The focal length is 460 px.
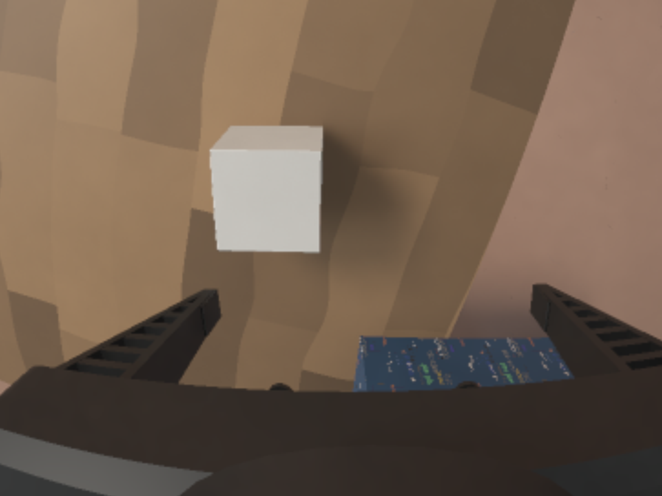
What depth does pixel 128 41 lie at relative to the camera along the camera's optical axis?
21.6 centimetres

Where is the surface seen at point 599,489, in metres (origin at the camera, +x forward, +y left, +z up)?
(0.050, -0.035, -0.034)

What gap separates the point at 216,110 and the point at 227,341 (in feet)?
0.51

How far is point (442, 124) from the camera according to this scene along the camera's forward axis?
0.24 meters

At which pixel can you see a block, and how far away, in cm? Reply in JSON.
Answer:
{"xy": [268, 188], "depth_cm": 20.4}

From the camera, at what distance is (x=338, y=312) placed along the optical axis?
11.64 inches

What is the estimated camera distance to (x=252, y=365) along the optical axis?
1.038ft

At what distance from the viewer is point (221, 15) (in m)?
0.21

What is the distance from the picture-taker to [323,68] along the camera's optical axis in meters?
0.23

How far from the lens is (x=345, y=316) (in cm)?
29.7

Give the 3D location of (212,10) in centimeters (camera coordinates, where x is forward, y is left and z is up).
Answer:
(21.0, 6.3, 12.0)

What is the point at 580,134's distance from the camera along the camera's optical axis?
241 mm
